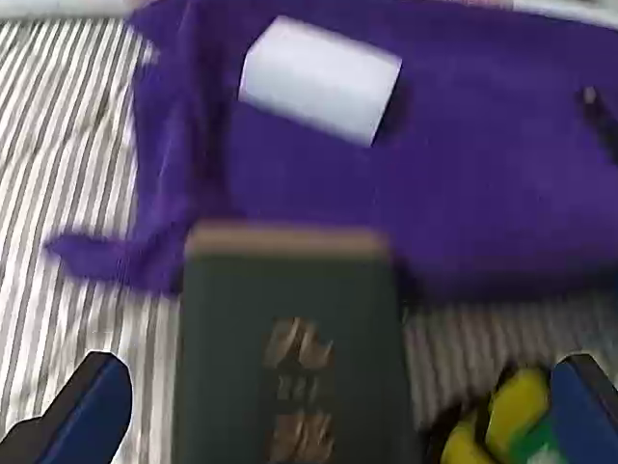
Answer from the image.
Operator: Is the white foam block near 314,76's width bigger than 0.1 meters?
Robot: Nope.
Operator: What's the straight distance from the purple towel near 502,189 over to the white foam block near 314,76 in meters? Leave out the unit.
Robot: 0.123
